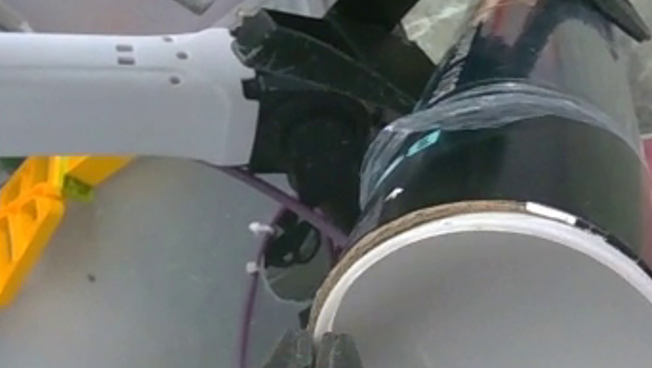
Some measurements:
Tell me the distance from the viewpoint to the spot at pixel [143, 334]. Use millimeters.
Estimated at 653 millimeters.
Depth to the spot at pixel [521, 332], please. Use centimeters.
13.8 centimeters or so.
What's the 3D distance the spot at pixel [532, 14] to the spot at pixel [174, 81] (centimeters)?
Estimated: 21.7 centimeters.
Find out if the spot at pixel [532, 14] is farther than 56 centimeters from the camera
No
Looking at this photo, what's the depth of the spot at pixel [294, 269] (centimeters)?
Roughly 56.9 centimeters.
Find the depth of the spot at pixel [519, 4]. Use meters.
I'd say 0.277 meters.
